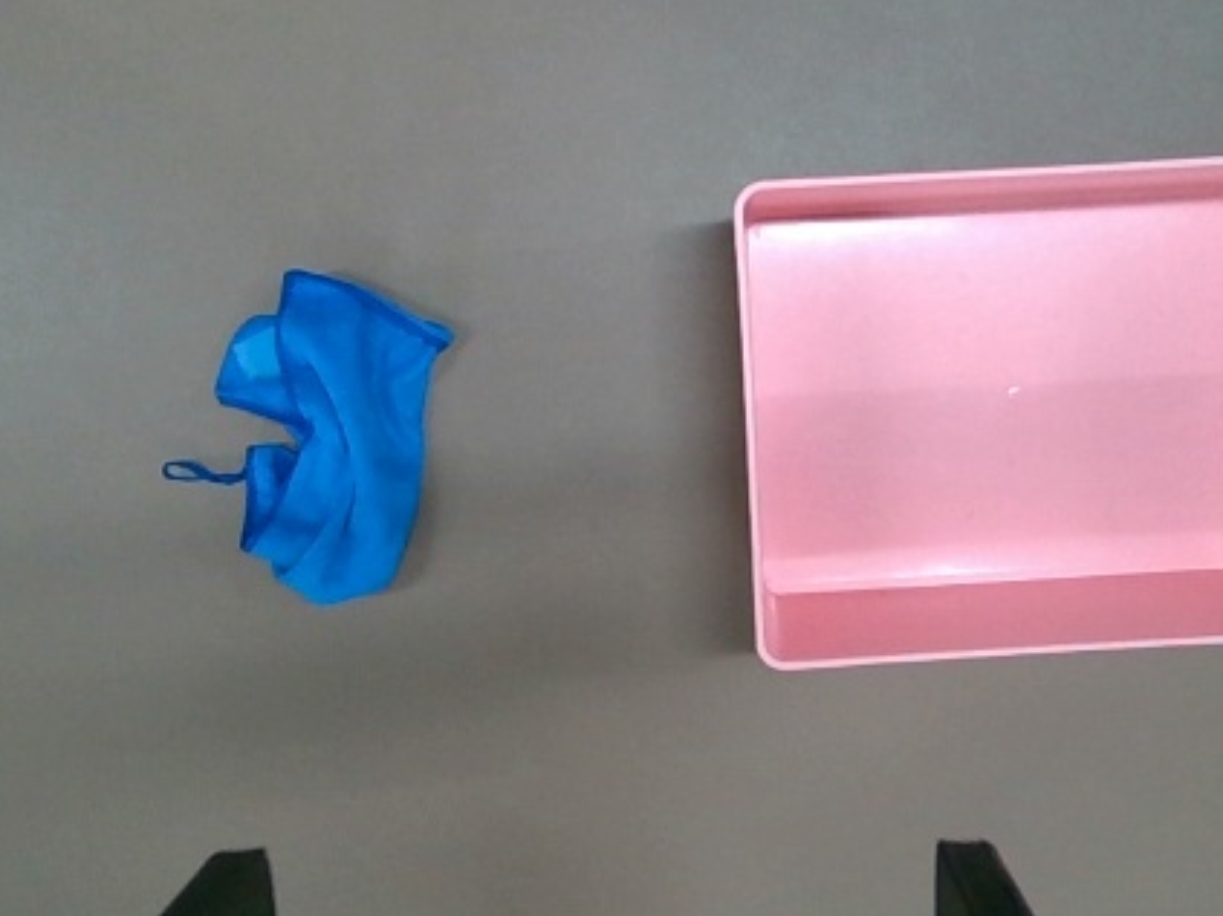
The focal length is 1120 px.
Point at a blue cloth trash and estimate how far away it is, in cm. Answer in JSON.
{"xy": [336, 365], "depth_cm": 62.1}
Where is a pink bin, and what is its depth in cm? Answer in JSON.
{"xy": [1068, 408], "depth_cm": 64.1}
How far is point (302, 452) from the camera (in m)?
0.631
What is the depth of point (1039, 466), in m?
0.646
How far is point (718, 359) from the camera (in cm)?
64.0
